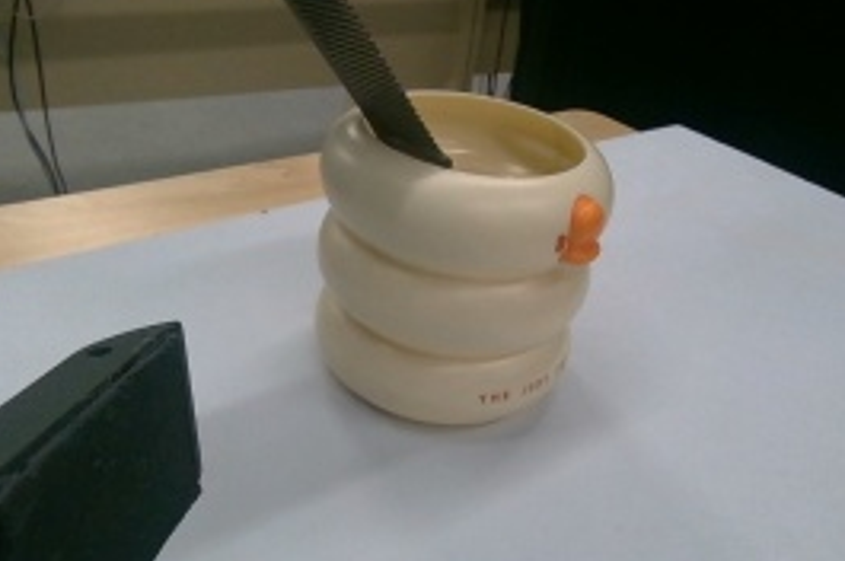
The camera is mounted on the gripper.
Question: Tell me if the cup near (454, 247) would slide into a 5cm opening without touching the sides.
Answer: No

